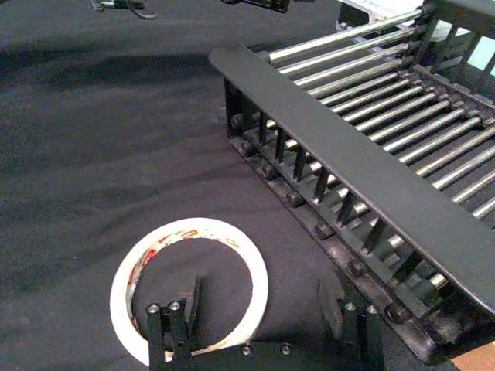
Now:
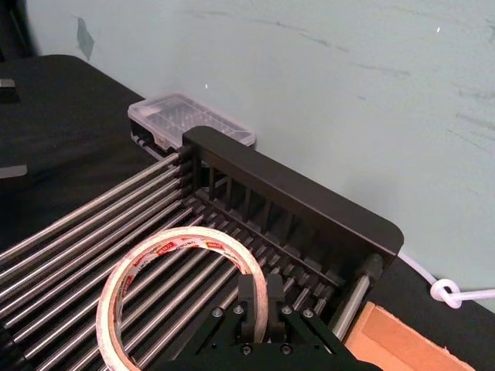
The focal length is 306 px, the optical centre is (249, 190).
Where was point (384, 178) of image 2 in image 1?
out of view
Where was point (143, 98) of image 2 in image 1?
[339, 1]
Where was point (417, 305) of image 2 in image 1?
out of view
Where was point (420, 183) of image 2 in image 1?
out of view
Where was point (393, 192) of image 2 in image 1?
out of view
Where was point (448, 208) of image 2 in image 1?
out of view
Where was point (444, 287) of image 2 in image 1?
out of view
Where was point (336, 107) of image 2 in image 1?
out of view
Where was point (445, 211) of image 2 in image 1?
out of view
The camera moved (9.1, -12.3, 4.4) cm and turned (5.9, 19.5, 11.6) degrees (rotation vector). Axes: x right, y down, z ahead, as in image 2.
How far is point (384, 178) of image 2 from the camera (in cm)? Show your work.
In image 1: out of view, so can't triangulate
Depth ~ 29.9 cm
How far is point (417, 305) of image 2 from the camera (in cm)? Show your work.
In image 1: out of view, so can't triangulate
Depth ~ 28.2 cm
